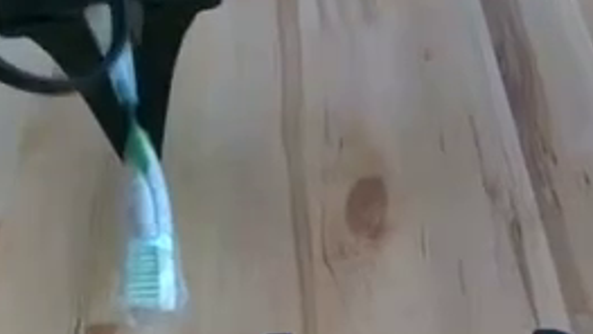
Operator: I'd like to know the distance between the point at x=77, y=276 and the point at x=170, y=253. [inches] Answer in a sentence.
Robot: Taking depth into account, the point at x=77, y=276 and the point at x=170, y=253 are 1.5in apart.
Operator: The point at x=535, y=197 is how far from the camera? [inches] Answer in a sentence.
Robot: Relative to the camera, the point at x=535, y=197 sits at a depth of 10.9in.
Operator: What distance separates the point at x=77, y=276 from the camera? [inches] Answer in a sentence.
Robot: Measured from the camera, the point at x=77, y=276 is 11.5in away.
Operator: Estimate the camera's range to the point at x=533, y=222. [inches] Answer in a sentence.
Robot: The camera is separated from the point at x=533, y=222 by 10.6in.
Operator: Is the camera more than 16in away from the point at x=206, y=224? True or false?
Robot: false
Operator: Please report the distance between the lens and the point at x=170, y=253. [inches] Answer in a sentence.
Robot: The distance between the lens and the point at x=170, y=253 is 11.3in.
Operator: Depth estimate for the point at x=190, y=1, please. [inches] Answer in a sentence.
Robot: The distance from the camera to the point at x=190, y=1 is 10.2in.
